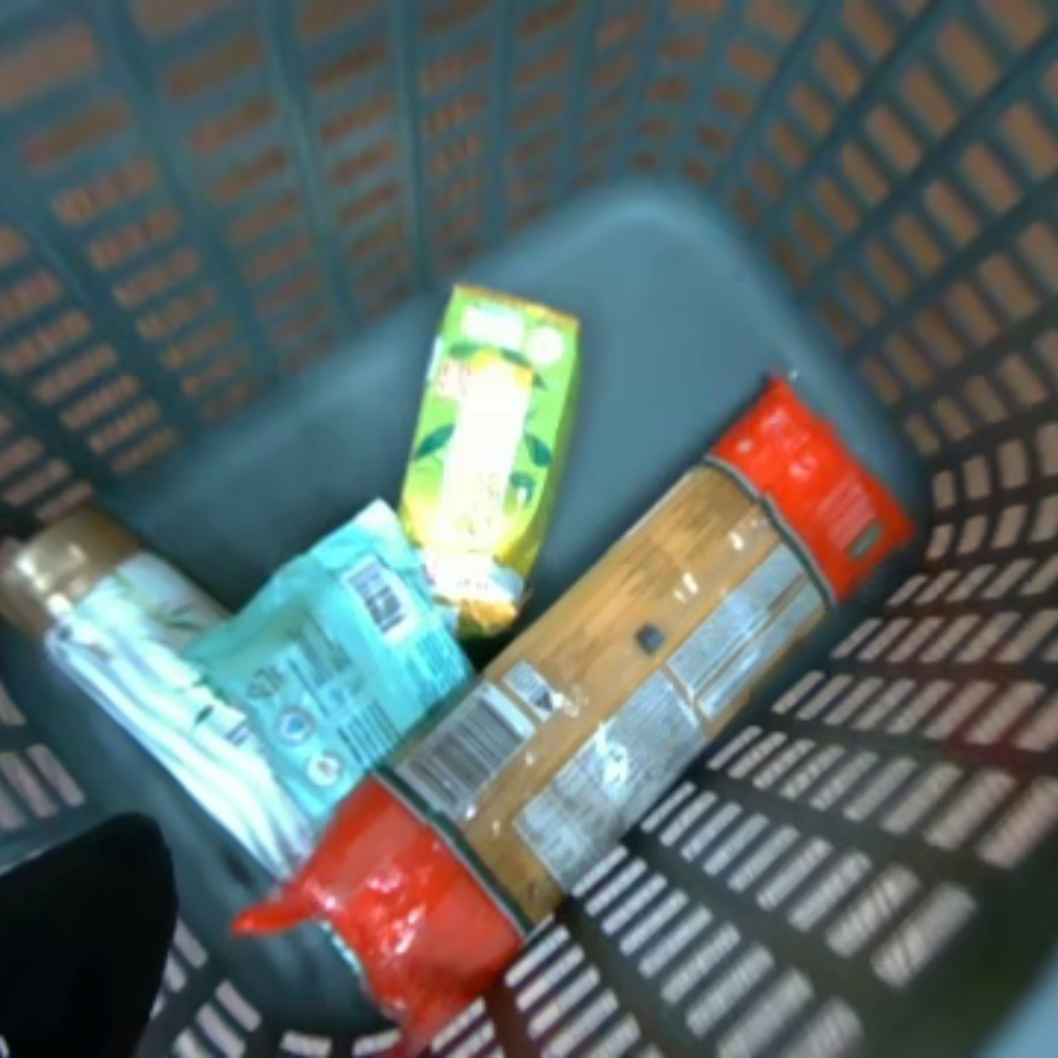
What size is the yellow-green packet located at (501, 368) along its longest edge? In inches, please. around 5.0 in
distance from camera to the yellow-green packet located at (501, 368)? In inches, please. around 15.1 in
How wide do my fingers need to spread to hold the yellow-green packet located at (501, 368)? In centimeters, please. around 5.7 cm
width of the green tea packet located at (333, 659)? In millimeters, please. around 72 mm
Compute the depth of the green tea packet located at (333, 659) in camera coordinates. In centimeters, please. around 33.4 cm
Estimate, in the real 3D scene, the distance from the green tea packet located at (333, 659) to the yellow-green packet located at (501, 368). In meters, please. around 0.131 m
